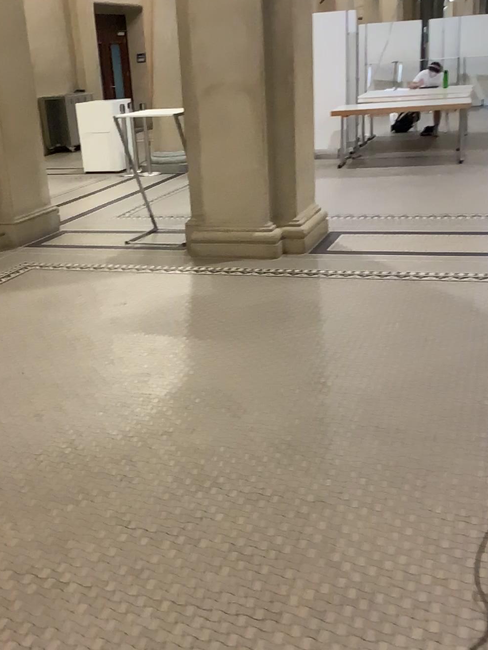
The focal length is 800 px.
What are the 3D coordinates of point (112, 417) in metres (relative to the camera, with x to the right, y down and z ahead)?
(-0.59, 0.41, 3.53)

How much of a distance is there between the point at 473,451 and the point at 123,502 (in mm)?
1339

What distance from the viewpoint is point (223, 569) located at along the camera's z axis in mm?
2446

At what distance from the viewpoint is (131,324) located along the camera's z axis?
4751mm

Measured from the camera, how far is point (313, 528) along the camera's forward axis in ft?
8.63

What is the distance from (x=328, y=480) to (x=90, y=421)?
45.5 inches

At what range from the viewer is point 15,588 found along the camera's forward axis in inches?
94.3

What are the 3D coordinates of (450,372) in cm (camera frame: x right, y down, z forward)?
(97, 23, 380)

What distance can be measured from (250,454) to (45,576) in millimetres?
992

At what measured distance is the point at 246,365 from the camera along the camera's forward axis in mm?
4048

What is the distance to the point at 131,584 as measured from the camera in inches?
94.4

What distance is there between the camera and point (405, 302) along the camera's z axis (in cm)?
482

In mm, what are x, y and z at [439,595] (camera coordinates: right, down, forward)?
(555, 770, 2289)

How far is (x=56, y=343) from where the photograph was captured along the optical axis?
4.51 m

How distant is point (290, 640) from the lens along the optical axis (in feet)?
7.03
